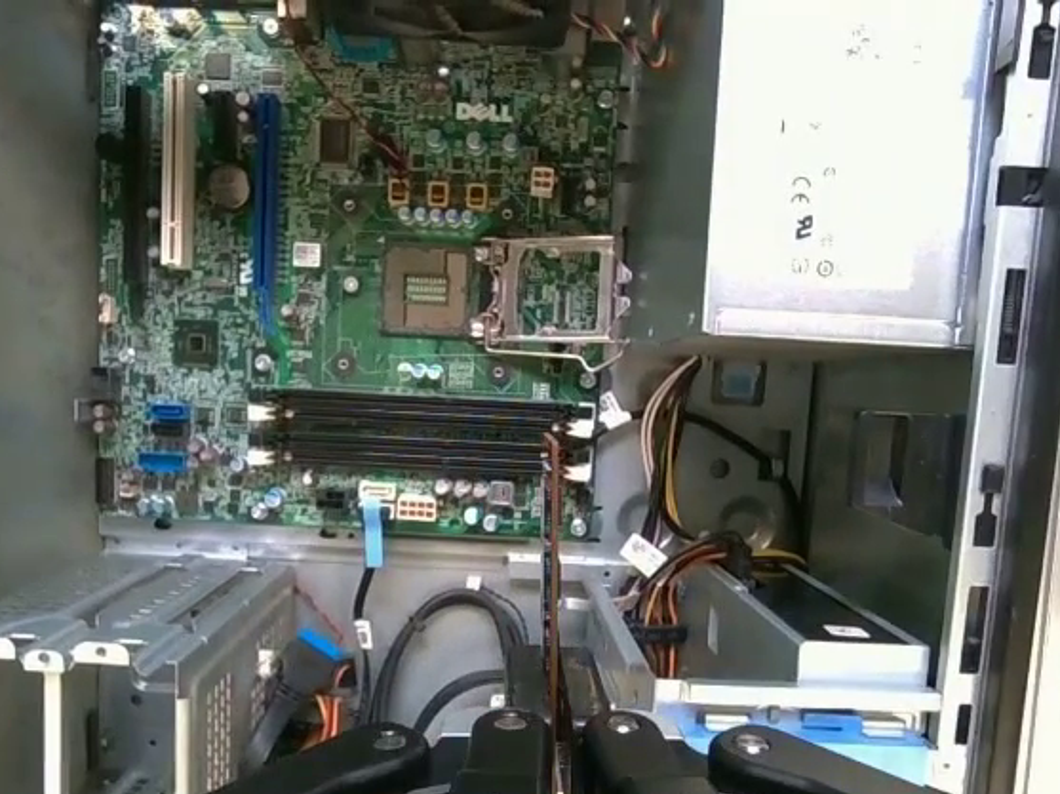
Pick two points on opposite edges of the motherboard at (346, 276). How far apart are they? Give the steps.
True size ≈ 24.4 cm
Opposite edges: (102, 262), (619, 292)
Size in the image = √((619 − 102)² + (292 − 262)²) = 518 px
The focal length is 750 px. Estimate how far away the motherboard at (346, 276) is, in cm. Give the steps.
Distance from the camera = focal length × true size / size in the image = 750 × 24.4 / 518 = 35.3 cm
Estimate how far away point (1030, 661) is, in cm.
21.7
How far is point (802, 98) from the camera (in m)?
0.21
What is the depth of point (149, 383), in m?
0.36
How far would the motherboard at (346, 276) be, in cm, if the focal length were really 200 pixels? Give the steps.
Distance from the camera = focal length × true size / size in the image = 200 × 24.4 / 518 = 9.4 cm
